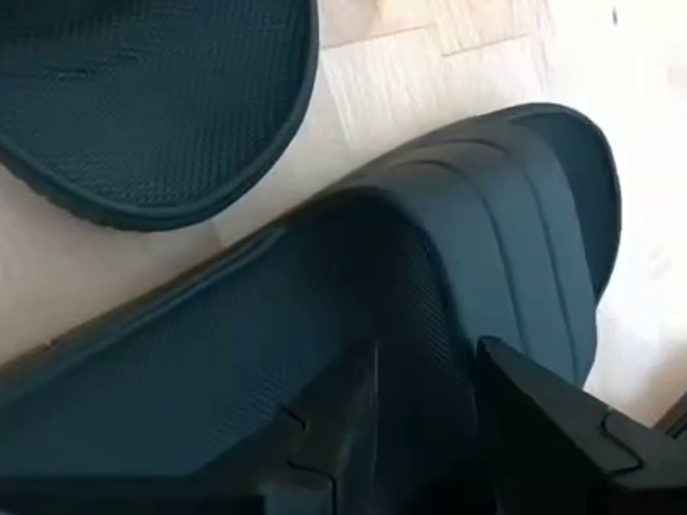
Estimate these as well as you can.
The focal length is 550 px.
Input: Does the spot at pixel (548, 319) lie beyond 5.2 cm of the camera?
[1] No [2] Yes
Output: [2]
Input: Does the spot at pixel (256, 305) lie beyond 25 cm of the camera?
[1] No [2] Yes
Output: [1]
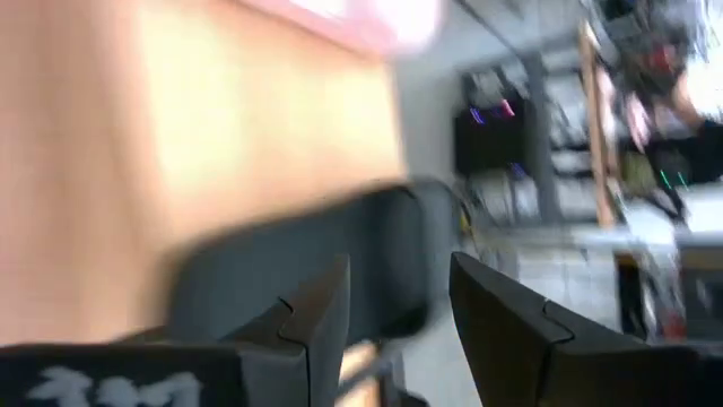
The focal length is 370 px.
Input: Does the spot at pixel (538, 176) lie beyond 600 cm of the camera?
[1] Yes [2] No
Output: [2]
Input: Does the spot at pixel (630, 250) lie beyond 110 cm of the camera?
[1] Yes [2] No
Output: [1]
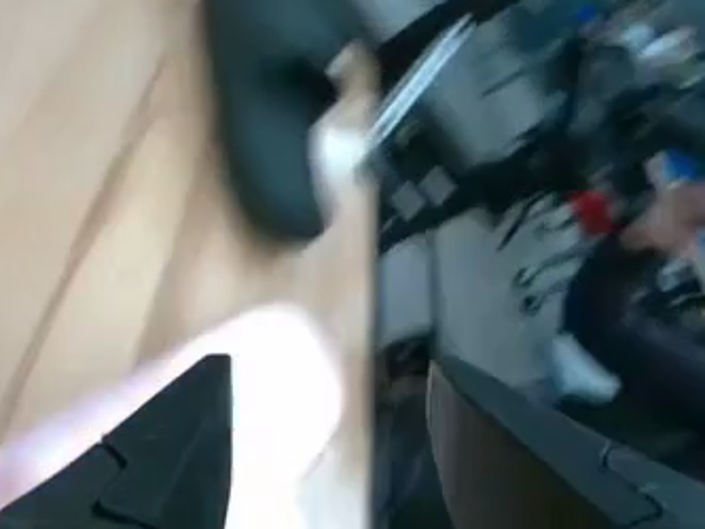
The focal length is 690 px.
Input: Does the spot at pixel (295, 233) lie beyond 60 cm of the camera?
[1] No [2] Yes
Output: [1]
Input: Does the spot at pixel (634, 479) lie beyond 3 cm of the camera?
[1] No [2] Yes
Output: [2]
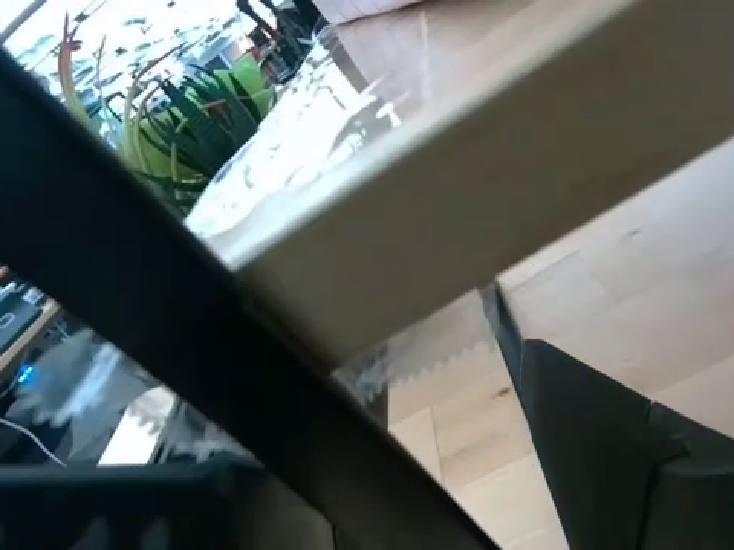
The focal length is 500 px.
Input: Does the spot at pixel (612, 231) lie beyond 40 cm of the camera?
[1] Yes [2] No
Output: [2]
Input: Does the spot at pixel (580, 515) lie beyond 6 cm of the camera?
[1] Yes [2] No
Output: [1]
